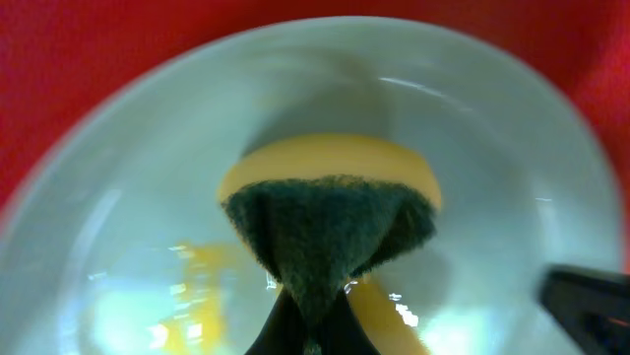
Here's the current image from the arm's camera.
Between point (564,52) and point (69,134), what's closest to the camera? point (69,134)
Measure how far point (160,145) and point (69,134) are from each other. 23 mm
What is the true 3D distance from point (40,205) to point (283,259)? 70 mm
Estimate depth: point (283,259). 79 mm
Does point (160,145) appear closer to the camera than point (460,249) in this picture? yes
